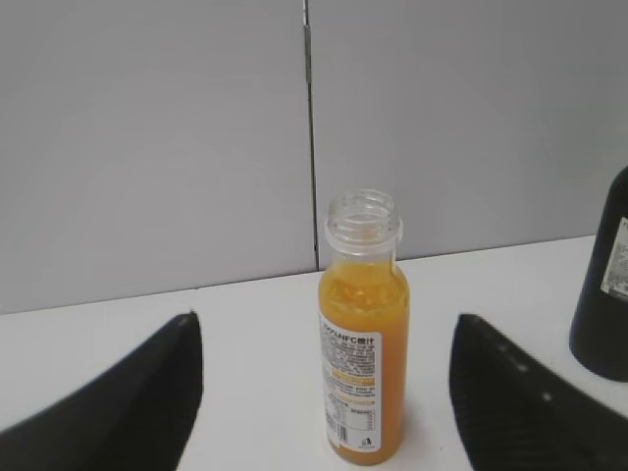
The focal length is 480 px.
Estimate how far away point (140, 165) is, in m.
0.409
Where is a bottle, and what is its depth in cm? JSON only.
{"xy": [363, 289], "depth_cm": 25.1}
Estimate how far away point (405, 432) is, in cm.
33.2
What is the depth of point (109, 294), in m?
0.466
